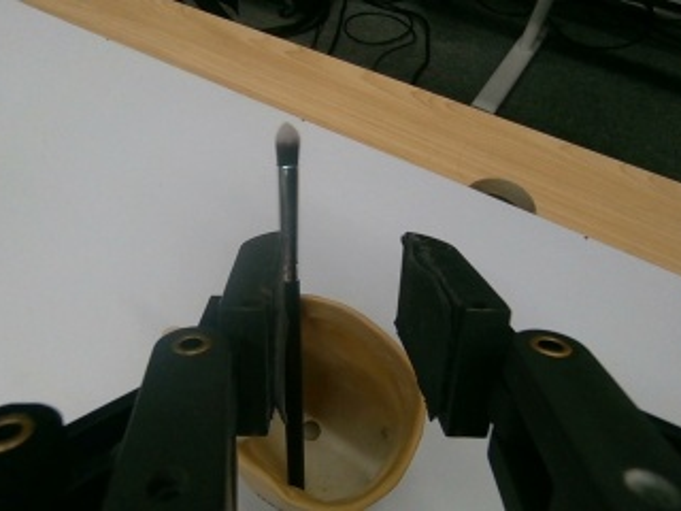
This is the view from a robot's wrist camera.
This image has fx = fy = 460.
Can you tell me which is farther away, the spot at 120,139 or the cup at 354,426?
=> spot at 120,139
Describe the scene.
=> A black two-fingered gripper is open above a yellowish cup with a slim brush standing in it. The cup is on a white surface with a light wooden edge. Beyond it are a dark floor, some cables and a pale furniture leg.
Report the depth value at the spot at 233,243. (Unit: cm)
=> 27.7
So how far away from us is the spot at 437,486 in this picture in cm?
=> 21.3
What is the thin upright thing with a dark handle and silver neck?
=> A makeup brush
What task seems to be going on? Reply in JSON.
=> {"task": "picking up or placing a brush at a cup with a gripper"}
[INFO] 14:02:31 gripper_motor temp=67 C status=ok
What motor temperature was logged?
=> 67 C
